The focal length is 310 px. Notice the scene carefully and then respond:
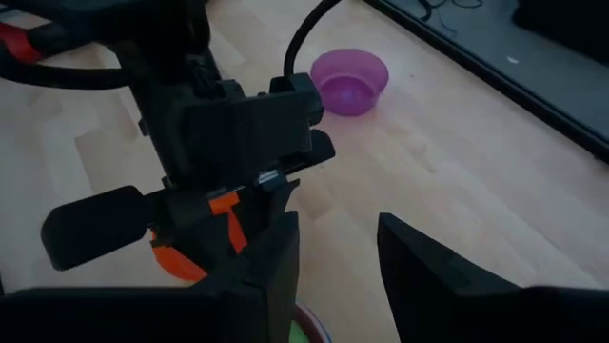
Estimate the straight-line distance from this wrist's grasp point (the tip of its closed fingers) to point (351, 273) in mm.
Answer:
265

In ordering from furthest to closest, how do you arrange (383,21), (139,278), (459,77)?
1. (383,21)
2. (459,77)
3. (139,278)

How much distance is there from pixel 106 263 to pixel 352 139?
13.98 inches

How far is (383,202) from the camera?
401 millimetres

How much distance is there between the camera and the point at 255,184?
21.0cm

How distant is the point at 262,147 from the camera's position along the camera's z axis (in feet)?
0.505

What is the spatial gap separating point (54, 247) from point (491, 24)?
7.553 ft

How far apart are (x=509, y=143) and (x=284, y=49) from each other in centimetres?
40.9

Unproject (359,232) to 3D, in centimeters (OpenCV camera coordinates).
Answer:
(6.4, 7.4, 38.0)

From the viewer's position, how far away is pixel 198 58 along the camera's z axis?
0.187 meters

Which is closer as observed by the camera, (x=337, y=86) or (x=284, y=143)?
(x=284, y=143)

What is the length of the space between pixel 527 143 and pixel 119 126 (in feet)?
2.030

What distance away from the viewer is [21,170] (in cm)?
43.5

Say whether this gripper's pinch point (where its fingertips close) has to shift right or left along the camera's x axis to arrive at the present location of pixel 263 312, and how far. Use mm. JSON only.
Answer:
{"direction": "left", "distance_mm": 19}

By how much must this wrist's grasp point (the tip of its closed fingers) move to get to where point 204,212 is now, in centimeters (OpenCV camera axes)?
(-7.0, 0.5, 7.0)

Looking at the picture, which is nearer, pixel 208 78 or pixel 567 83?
pixel 208 78

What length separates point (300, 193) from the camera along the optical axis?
1.342 feet

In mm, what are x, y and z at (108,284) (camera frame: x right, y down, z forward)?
(-226, 127, 348)

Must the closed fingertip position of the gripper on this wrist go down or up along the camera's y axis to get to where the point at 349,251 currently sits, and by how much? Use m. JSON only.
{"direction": "down", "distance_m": 0.075}

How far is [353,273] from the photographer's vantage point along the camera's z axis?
35.3 centimetres

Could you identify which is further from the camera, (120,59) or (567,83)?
(567,83)

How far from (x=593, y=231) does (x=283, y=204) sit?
40.6cm

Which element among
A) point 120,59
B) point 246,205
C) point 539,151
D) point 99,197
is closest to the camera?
point 99,197

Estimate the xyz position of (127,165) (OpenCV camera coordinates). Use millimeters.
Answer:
(-255, -10, 437)

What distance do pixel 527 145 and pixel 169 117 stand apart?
48.7 cm

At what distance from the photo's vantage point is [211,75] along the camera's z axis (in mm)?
194

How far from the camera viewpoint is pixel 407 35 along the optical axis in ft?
1.947
